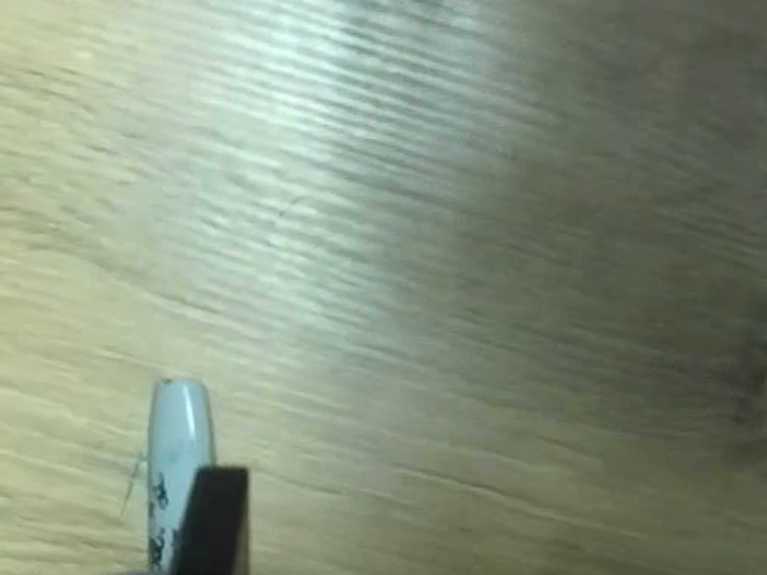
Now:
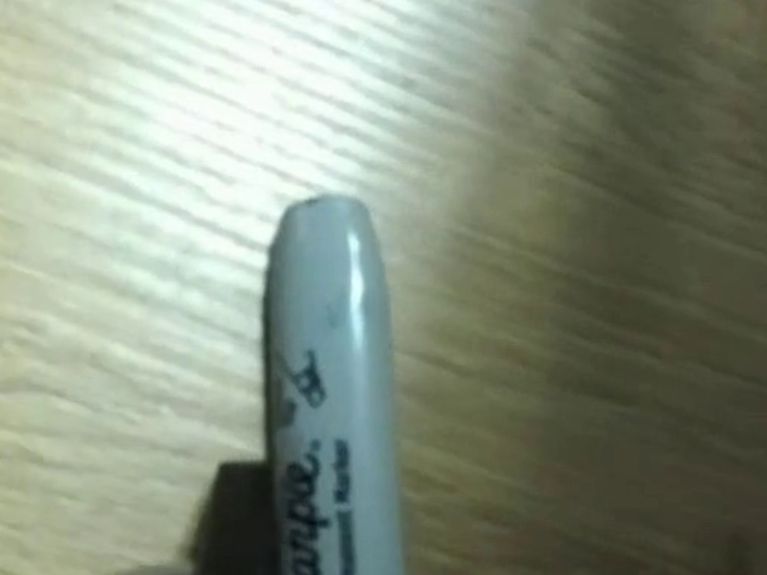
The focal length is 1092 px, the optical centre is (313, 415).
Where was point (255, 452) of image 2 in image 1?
[101, 540]
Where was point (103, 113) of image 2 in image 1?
out of view
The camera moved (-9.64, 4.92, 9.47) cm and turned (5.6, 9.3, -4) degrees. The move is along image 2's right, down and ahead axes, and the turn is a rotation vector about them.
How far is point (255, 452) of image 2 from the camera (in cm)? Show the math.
Match in image 1: (101, 540)
Lens distortion: small
Without the rotation = (101, 540) rotated by (-5.6, -9.3, 4) degrees = (-109, 636)
Shift in x = -109 - 255 = -364 px
Pixels from centre = -109 - 313 = -422 px
Depth = (focal length · move right - pixels from centre · move ahead) / shift = (1092 · (-9.64) - (-422) · 9.47) / (-364) = (-10526.88 - (-3996.34)) / (-364) = -6530.54 / (-364) = 17.9 cm
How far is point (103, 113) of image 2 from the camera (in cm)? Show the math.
Match in image 1: out of view, so can't triangulate
Depth by eye ≈ 17.9 cm
